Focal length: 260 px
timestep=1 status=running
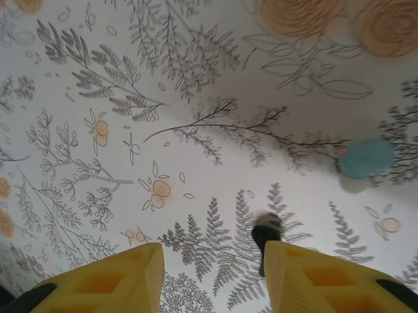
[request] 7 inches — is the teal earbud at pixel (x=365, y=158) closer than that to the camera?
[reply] Yes
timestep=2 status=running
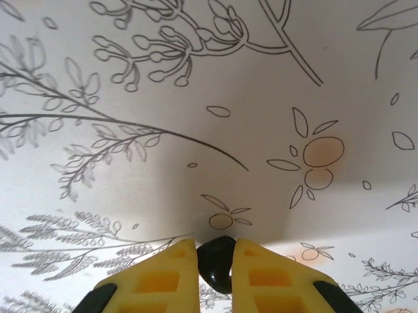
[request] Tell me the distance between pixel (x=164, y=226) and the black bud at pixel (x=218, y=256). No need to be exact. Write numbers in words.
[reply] One inch
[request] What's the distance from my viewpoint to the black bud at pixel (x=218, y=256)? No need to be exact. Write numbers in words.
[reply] Four inches
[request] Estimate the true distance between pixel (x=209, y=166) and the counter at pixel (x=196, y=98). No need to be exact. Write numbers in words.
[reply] One inch
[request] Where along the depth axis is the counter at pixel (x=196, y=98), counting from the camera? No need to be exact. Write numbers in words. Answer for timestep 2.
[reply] Three inches
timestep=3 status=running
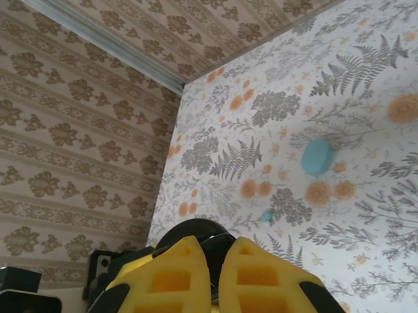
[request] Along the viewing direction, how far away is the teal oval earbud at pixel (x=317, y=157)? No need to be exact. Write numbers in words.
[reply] Sixteen inches
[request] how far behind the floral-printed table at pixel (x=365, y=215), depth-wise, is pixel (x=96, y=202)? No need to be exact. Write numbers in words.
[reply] Fifteen inches
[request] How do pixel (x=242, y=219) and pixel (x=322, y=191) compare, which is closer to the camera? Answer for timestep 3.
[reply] Pixel (x=322, y=191)
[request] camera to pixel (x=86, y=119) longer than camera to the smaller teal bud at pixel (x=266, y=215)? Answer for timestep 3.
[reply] Yes
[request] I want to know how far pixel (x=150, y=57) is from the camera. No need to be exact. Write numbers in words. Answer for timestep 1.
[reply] Six inches
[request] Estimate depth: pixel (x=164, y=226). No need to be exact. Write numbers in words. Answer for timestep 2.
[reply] Four inches
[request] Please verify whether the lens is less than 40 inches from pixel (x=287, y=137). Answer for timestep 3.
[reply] Yes
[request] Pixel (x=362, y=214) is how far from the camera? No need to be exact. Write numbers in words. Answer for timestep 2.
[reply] Four inches
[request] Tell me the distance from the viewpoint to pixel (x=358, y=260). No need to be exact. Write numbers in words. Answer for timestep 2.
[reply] Four inches
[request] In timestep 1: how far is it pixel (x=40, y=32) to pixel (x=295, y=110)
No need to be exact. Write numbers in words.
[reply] Seven inches
